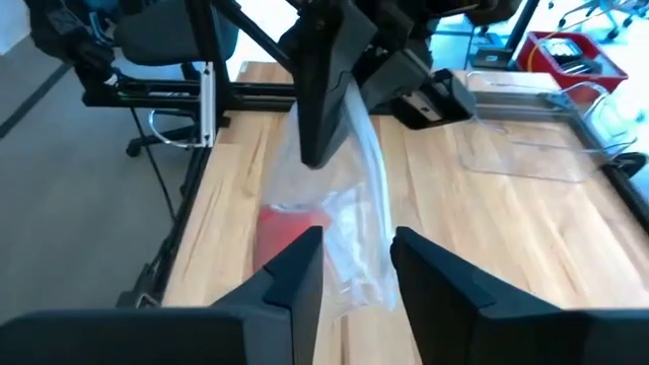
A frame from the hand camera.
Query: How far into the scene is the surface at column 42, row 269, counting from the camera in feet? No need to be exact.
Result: 4 ft.
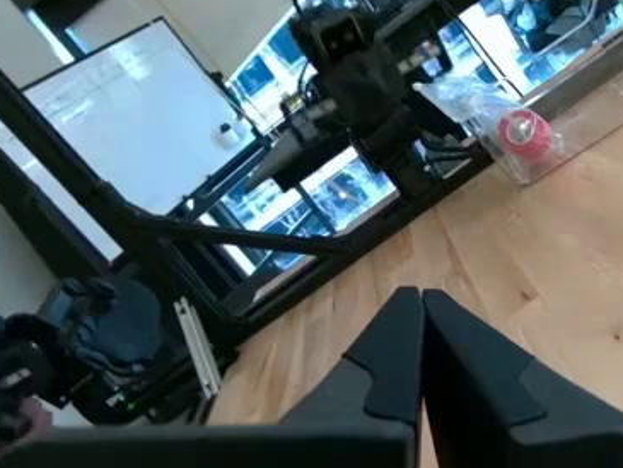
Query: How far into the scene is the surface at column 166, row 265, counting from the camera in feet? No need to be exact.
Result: 3 ft.
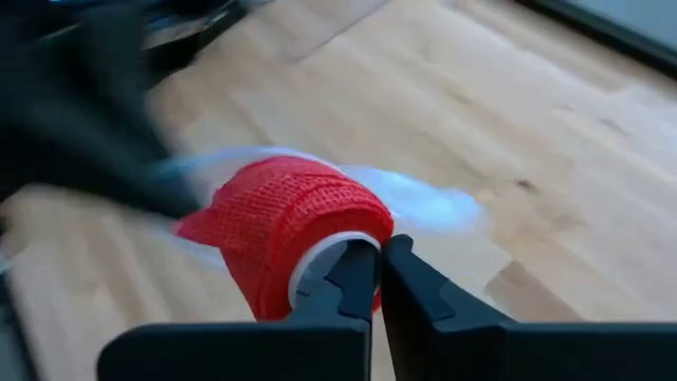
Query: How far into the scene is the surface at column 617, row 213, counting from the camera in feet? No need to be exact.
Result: 1 ft.
